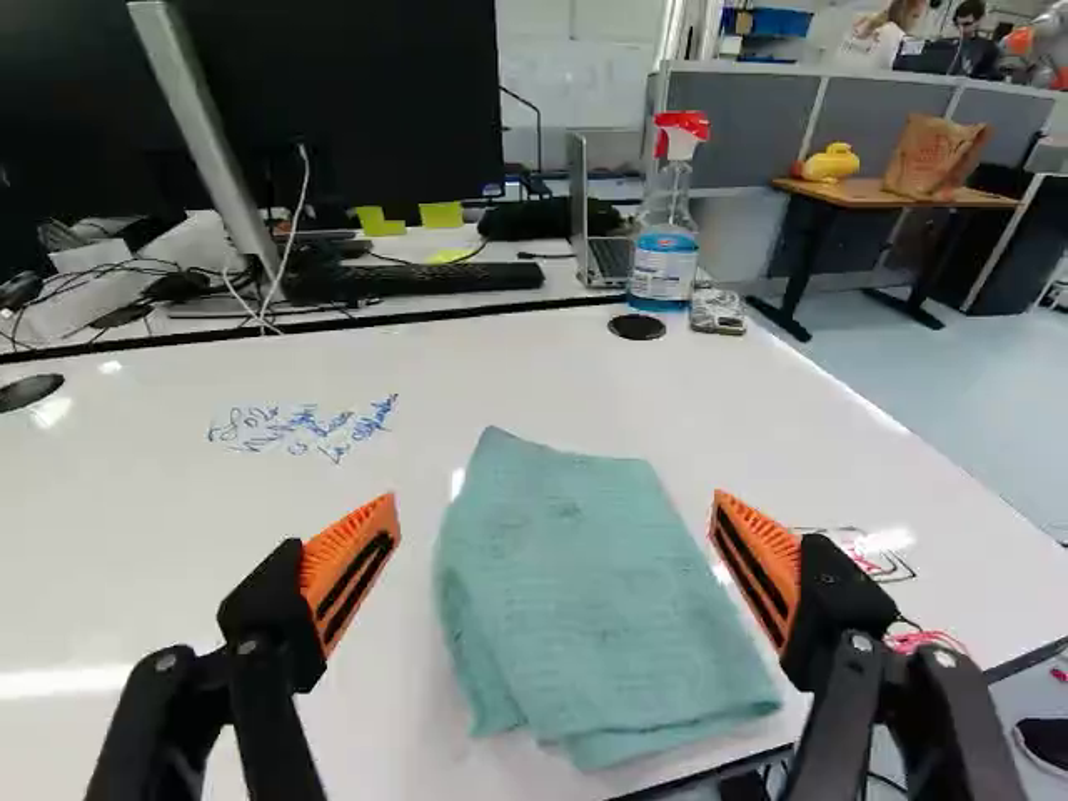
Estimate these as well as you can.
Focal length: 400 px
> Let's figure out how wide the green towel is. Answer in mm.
That'd be about 185mm.
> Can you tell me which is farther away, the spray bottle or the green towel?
the spray bottle
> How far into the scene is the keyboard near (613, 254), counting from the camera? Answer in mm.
The camera is 823mm from the keyboard near (613, 254).
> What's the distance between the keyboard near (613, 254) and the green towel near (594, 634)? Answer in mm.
Estimated: 753mm.
